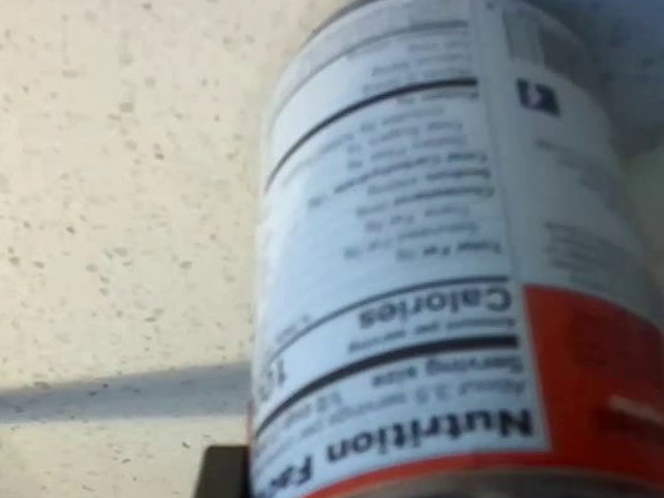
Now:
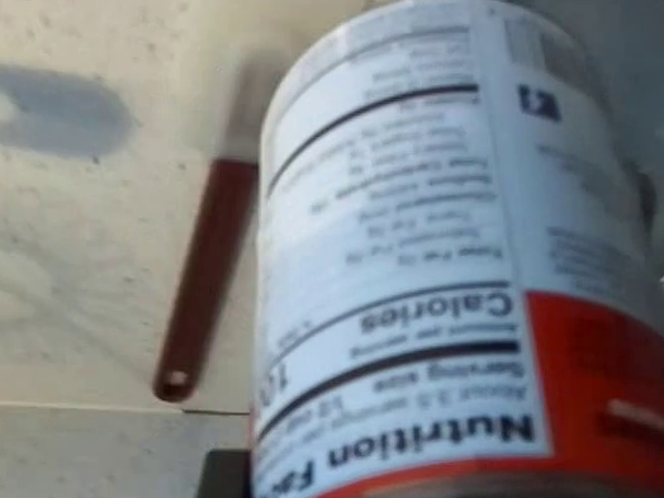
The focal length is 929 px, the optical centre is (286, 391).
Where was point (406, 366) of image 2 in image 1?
moved
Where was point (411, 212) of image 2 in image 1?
moved
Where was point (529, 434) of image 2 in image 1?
moved
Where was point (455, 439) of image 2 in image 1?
moved
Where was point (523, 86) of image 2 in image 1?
moved
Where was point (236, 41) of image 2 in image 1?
hidden
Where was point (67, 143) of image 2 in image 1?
hidden
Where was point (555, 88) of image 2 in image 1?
moved
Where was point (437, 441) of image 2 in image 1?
moved
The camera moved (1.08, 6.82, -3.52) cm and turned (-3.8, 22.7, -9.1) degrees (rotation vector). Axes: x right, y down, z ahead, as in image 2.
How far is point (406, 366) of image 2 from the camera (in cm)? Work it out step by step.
Same point in image 1: it moved, so can't triangulate
Depth ~ 13.0 cm
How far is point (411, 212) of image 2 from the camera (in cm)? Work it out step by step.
Same point in image 1: it moved, so can't triangulate
Depth ~ 14.4 cm
